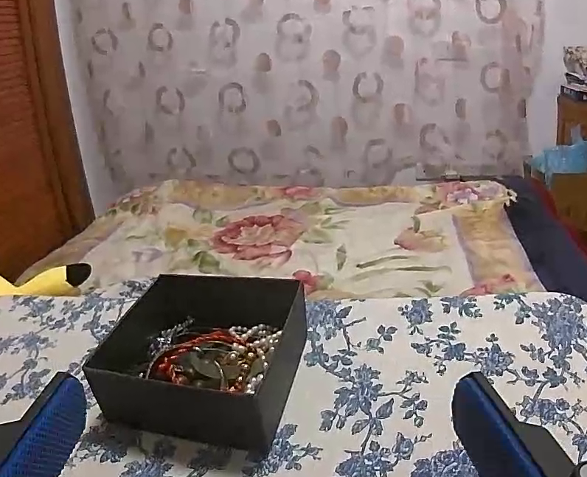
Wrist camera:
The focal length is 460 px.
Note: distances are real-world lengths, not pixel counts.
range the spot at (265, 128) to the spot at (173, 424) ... 2.0 meters
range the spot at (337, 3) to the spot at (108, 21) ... 1.1 meters
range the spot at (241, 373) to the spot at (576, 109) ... 2.1 meters
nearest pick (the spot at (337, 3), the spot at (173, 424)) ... the spot at (173, 424)
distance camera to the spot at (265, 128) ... 2.2 meters
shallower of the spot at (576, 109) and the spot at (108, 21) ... the spot at (576, 109)
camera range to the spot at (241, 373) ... 0.3 meters
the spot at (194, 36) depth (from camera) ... 2.0 meters
